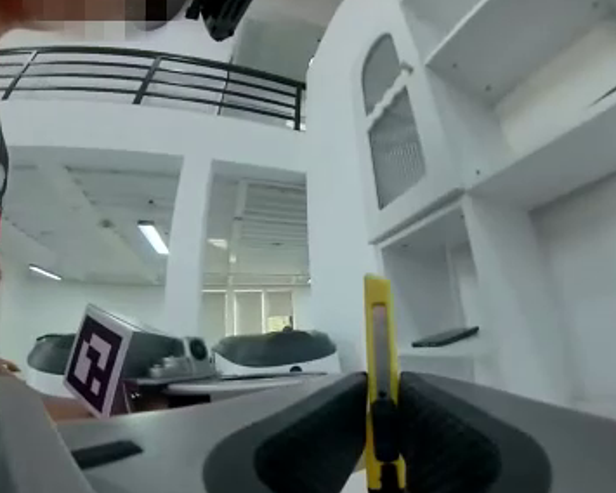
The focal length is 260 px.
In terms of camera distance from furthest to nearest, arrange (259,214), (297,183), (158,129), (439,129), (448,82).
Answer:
(259,214)
(297,183)
(158,129)
(448,82)
(439,129)

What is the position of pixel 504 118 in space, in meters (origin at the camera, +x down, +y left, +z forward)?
(-0.321, -0.460, 0.476)

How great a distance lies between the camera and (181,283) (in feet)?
5.502

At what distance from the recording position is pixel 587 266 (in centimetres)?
30.2

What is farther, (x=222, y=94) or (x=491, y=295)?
(x=222, y=94)

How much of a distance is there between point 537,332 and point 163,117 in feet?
8.084

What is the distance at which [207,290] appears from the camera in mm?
6150

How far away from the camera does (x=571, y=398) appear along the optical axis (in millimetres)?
293

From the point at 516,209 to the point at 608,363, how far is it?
1.159 feet

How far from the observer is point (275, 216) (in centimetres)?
308.3

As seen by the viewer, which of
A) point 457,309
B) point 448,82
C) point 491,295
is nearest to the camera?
point 491,295

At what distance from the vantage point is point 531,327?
31.3 centimetres

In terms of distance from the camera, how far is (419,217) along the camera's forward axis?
0.457 metres

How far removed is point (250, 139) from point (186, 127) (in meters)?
0.501

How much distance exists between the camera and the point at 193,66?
2.346 meters

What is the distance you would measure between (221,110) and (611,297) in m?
2.867

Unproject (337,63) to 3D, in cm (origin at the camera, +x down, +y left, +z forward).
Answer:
(-133.0, -14.3, 168.3)

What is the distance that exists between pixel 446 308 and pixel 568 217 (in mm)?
366

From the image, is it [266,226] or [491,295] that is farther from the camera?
[266,226]

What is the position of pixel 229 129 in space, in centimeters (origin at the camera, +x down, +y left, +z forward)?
(-90.1, 64.7, 202.8)

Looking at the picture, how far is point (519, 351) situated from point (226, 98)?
9.410 ft

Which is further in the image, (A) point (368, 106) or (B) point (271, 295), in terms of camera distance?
(B) point (271, 295)

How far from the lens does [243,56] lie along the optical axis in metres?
3.334
